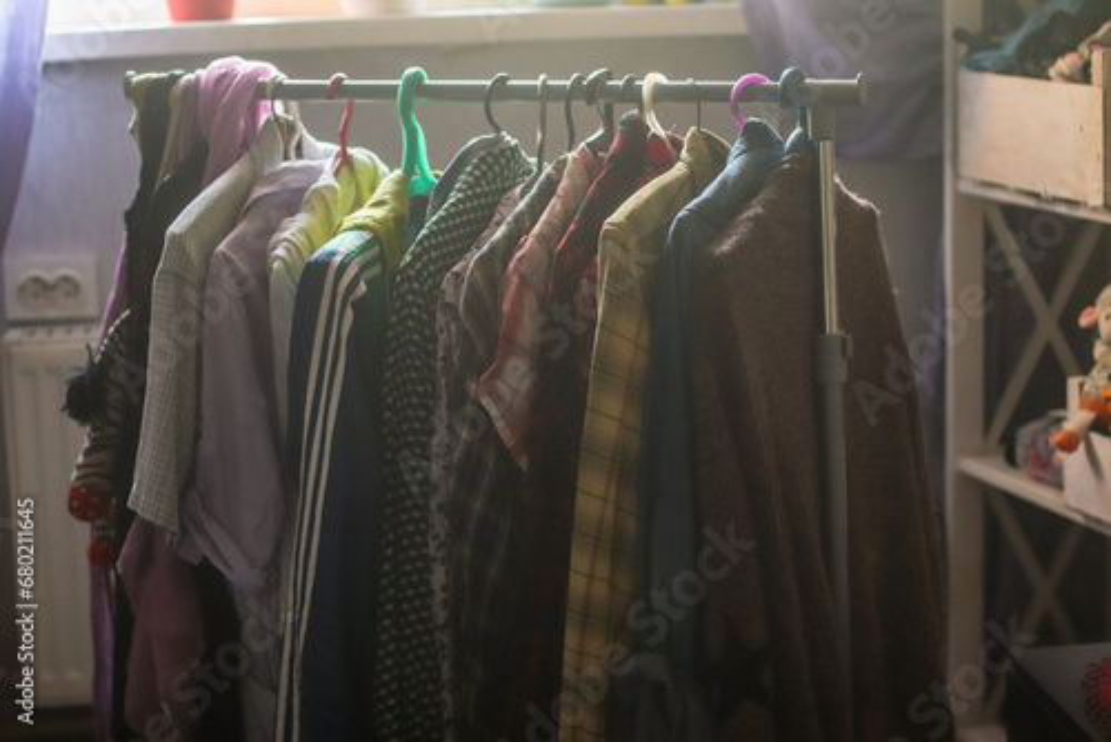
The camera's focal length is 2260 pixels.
A ruler laid along the plaid shirt at x=567, y=416 would read about 0.6 m.
In camera coordinates, the clothing rack at x=698, y=92 has a depth of 2.4 m.
